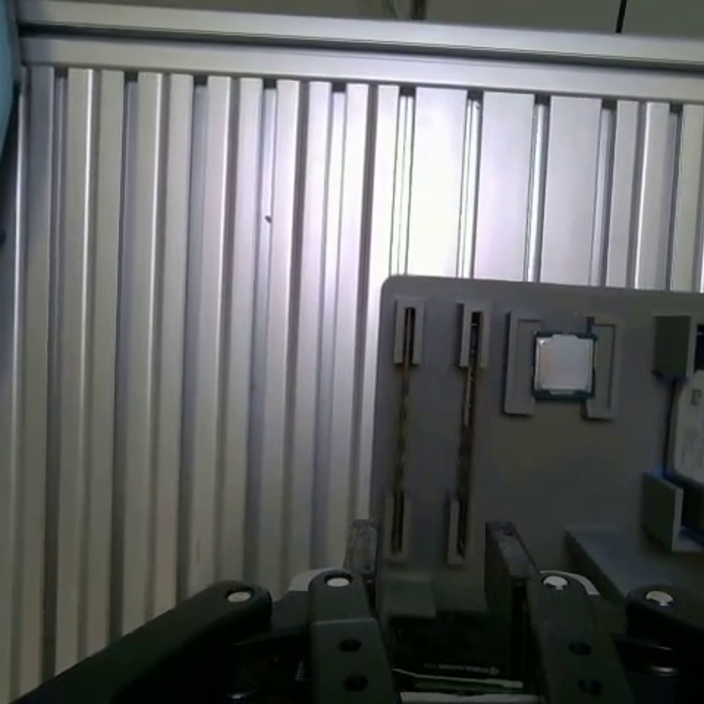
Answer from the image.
- To head to the grey plastic holder tray at (559, 465), should the small square silver processor chip move down or up in the image?
a: down b: up
- a
- Does the small square silver processor chip come in wider than 14 millimeters?
a: Yes b: No
- a
- Give the horizontal direction the grey plastic holder tray at (559, 465) has to move in to be centred in the image.
a: right b: left
- b
